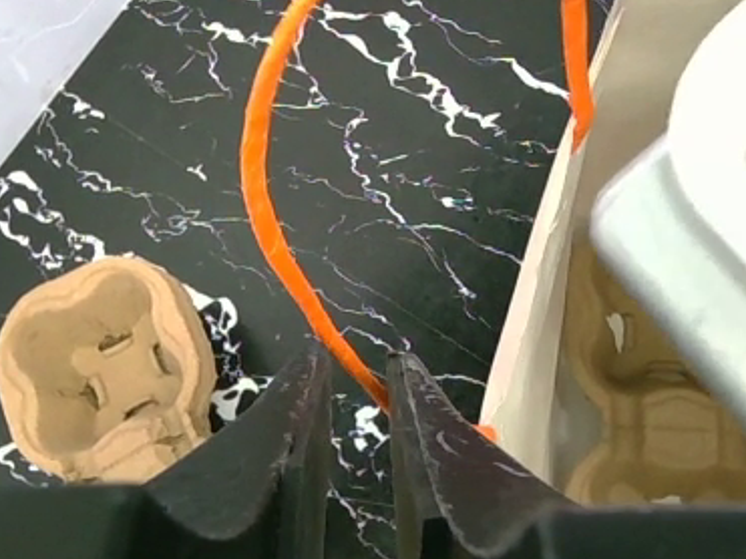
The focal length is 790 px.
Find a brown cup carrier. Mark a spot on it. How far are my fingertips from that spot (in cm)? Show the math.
Where the fingertips would meet: pixel (364, 372), depth ≈ 14.9 cm
Brown cup carrier: pixel (101, 354), depth ≈ 44.8 cm
Ahead = object depth − fingertip depth = 44.8 − 14.9 = 29.9 cm
Right of the fingertips ≈ -15.5 cm
Down from the fingertips ≈ 2.9 cm
Straight-line distance = √(ahead² + right² + down²) = √(29.9² + (-15.5)² + 2.9²) = 33.8 cm
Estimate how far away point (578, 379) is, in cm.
38.6
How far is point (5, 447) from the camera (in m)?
0.475
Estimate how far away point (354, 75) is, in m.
0.503
